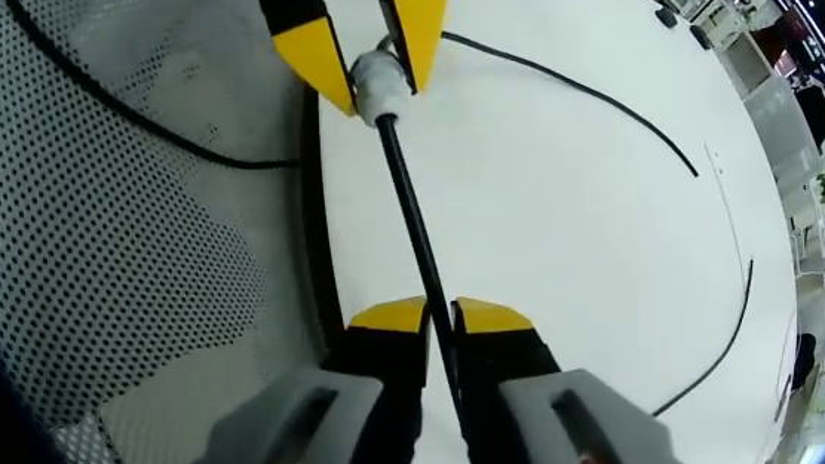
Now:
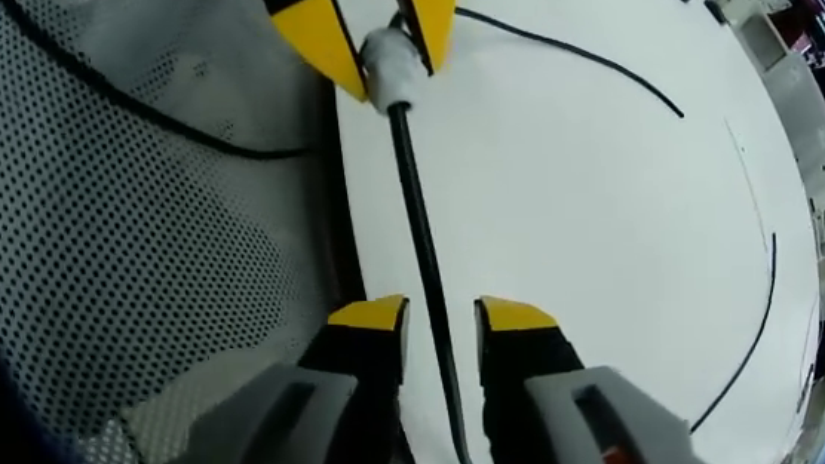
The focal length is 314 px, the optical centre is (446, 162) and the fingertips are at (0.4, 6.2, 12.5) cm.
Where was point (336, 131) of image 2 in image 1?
[316, 142]
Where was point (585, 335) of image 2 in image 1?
[558, 339]
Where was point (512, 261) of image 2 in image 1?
[487, 269]
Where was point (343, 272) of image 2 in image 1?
[318, 279]
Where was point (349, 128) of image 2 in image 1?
[330, 139]
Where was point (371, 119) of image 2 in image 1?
[358, 130]
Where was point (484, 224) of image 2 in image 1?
[460, 236]
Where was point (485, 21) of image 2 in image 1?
[470, 45]
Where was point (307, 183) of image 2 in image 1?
[284, 194]
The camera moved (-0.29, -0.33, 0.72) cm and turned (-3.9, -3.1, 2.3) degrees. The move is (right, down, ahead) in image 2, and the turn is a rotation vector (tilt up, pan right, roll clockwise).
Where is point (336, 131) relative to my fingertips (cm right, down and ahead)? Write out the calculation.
Same point in image 1: (316, 142)
Lens distortion: small
Without the rotation = (316, 142) rotated by (3.9, 3.1, -2.3) degrees = (334, 126)
Disparity in y = 126 − 131 = -5 px, too small to triangulate
Depth by eye ≈ 22.1 cm
Right of the camera ≈ -8.1 cm
Down from the camera ≈ -2.3 cm
Offset = (right, down, depth) − fingertips = (-8.1, -2.3, 22.1) − (0.4, 6.2, 12.5) = (-8.5, -8.5, 9.6) cm
Would closing now pinch that exact spot? no
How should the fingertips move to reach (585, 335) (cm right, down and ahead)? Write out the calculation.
Same point in image 1: (558, 339)
Lens distortion: too large to triangulate
Depth by eye ≈ 19.0 cm
Right of the camera ≈ 10.3 cm
Down from the camera ≈ 12.8 cm
Offset = (right, down, depth) − fingertips = (10.3, 12.8, 19.0) − (0.4, 6.2, 12.5) = (9.9, 6.6, 6.5) cm
Would closing now pinch that exact spot? no
